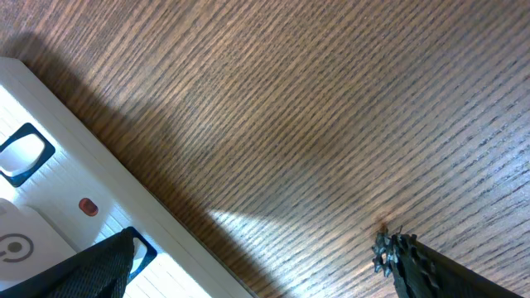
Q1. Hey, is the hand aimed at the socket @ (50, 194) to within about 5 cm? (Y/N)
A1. N.

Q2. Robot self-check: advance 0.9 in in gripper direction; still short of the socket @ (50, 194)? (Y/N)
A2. N.

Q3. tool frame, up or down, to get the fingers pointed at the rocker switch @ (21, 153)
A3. Up.

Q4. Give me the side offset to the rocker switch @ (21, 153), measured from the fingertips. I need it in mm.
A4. Left: 89 mm.

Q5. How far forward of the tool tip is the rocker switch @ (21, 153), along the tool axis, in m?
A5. Approximately 0.016 m.

